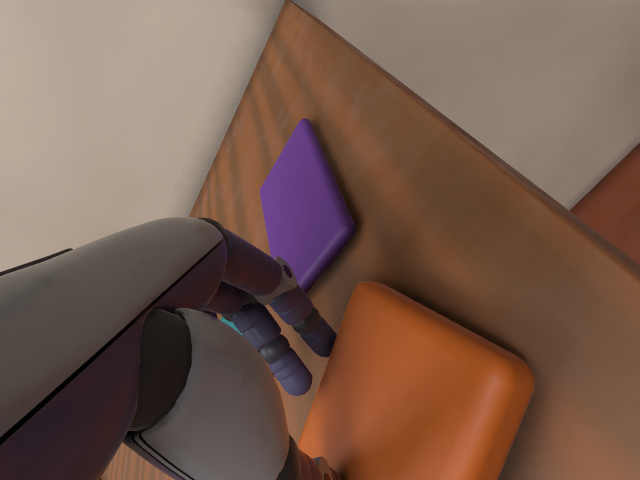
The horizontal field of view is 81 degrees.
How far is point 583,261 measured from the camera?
0.412 feet

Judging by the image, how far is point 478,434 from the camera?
4.66 inches

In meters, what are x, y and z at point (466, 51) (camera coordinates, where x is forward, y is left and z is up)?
(0.624, -0.243, 0.312)

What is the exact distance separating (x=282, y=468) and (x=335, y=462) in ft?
0.254

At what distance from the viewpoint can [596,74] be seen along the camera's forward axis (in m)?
0.721

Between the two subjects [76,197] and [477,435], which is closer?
[477,435]

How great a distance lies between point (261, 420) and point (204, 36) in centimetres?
55.1

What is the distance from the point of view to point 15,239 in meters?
0.626

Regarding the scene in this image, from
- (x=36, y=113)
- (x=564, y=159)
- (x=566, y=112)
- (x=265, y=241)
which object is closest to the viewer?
(x=265, y=241)

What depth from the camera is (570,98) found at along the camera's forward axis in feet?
2.432

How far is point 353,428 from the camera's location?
0.162 meters

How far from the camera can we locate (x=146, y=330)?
0.246ft

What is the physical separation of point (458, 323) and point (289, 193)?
7.34 inches

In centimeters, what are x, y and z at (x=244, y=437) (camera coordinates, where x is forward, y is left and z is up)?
(8.4, 1.7, -4.4)

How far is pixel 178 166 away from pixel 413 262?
1.737 feet

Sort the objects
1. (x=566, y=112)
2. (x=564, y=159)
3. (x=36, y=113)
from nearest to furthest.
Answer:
(x=36, y=113) → (x=566, y=112) → (x=564, y=159)

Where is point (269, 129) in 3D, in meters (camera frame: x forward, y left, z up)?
(0.430, 0.058, 0.126)

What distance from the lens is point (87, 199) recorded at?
0.615m

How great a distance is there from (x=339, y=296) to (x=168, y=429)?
16.7cm

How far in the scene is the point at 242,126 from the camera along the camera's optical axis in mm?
531

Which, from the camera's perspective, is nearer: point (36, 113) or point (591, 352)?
point (591, 352)

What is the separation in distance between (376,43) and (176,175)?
1.255 feet

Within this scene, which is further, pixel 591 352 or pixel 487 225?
pixel 487 225
